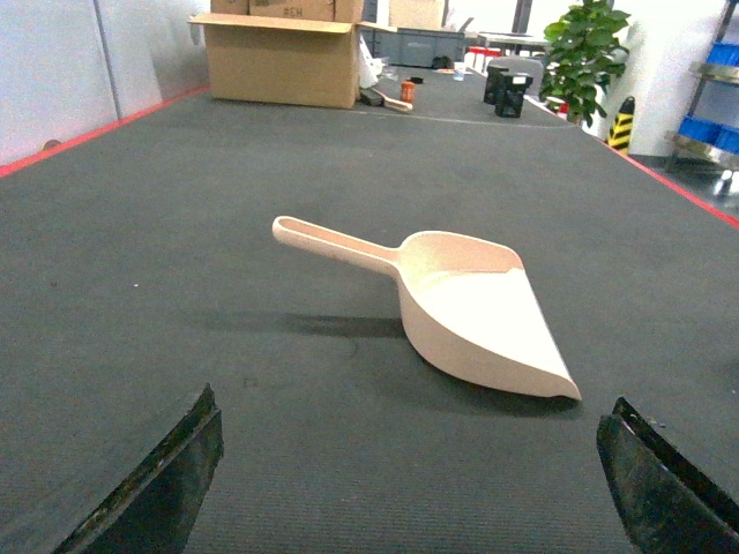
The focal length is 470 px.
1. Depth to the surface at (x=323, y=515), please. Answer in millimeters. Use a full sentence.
Along the camera's viewing axis, the surface at (x=323, y=515) is 308 mm out.
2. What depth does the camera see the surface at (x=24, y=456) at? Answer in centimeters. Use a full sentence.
In camera coordinates, the surface at (x=24, y=456) has a depth of 32.9 cm.
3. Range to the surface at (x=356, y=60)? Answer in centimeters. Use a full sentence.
The range from the camera to the surface at (x=356, y=60) is 156.2 cm.
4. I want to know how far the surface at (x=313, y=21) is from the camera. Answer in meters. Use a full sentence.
The surface at (x=313, y=21) has a depth from the camera of 1.410 m.
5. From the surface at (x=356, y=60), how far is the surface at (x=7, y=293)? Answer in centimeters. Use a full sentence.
The surface at (x=7, y=293) lies at a distance from the surface at (x=356, y=60) of about 135.4 cm.
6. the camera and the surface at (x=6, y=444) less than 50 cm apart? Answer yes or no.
yes
